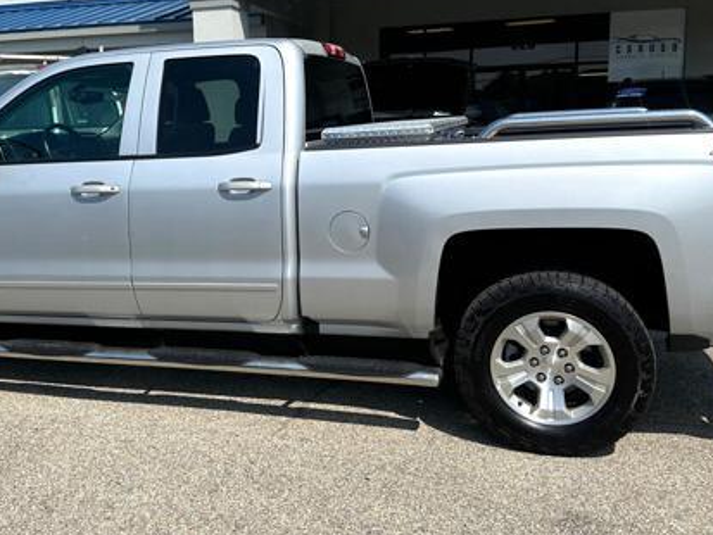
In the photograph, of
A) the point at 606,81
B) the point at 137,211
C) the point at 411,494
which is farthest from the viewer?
the point at 606,81

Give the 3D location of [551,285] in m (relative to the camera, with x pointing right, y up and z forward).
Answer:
(0.88, -0.08, 3.92)

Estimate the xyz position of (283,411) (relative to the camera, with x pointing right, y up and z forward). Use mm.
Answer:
(-395, -778, 4591)

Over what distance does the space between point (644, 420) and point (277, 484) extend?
2.01 metres

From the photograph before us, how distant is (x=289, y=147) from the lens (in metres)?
4.17

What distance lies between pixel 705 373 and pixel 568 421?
1.70 meters

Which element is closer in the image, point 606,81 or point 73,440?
point 73,440

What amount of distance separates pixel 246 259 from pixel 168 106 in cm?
95

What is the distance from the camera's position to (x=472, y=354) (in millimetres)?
4037

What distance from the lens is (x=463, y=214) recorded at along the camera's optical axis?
3.88 meters

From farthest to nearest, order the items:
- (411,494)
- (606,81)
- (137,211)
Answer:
1. (606,81)
2. (137,211)
3. (411,494)

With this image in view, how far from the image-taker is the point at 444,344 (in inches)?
168

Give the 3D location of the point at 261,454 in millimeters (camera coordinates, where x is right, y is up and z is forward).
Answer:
(-454, -888, 4034)

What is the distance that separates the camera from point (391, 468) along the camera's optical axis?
3908 mm

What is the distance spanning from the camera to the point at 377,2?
15440 millimetres

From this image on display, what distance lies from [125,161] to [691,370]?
3.59 m

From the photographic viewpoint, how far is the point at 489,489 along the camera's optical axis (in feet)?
12.2

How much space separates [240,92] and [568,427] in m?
2.29

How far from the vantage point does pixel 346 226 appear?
408 centimetres

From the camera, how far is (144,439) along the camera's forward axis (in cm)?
421

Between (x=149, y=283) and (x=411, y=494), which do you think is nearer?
(x=411, y=494)

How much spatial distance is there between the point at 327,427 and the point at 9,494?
5.14 feet

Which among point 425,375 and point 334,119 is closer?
point 425,375
